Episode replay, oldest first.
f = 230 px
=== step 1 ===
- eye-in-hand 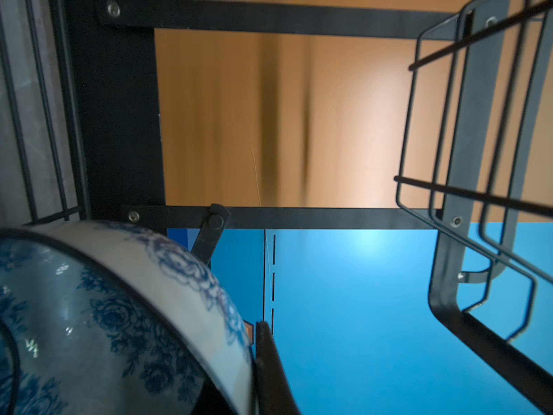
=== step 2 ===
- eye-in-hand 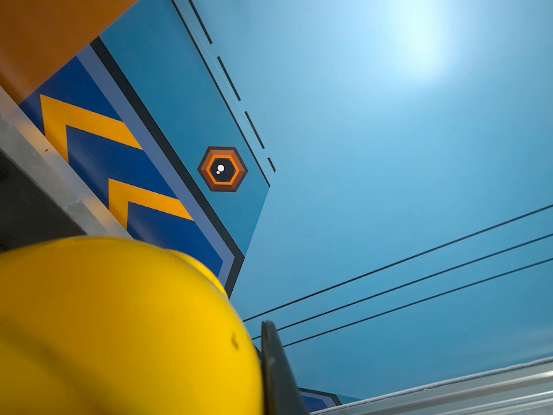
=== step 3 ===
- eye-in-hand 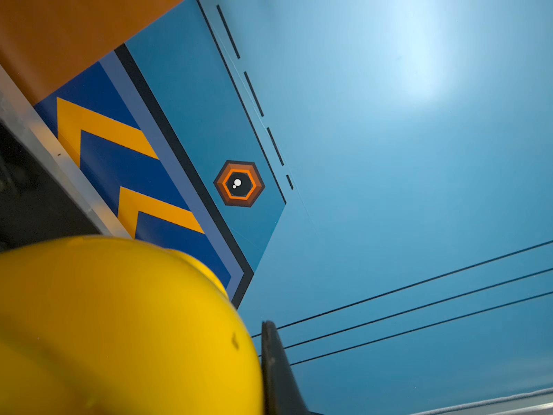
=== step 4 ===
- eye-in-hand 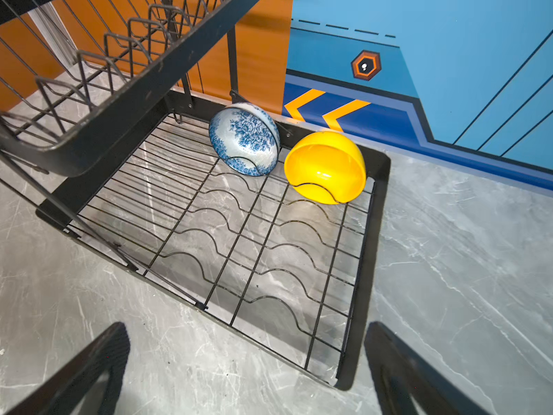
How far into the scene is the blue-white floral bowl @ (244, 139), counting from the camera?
I'd say 15.5 inches.
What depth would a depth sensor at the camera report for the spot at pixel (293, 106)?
Maybe 19.4 inches.
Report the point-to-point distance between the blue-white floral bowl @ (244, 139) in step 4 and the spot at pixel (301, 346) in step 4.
11.7 inches
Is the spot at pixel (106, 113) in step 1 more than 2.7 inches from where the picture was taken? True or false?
true
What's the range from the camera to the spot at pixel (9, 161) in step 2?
It's about 3.5 inches away.
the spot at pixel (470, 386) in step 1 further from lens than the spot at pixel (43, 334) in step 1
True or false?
true
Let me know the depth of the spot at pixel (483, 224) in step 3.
10.0 inches, roughly.
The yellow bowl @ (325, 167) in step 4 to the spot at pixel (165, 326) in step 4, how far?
Best guess: 11.8 inches.
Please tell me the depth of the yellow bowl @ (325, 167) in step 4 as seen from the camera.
Roughly 14.3 inches from the viewpoint.
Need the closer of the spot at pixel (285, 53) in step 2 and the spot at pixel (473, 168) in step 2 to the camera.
the spot at pixel (285, 53) in step 2
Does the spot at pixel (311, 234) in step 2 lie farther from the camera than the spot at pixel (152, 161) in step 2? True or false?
true
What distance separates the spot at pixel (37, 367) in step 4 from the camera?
9.7 inches, roughly.
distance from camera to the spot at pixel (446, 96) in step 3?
Approximately 7.9 inches.
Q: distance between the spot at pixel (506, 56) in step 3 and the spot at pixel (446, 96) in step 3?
That's roughly 1.7 inches.
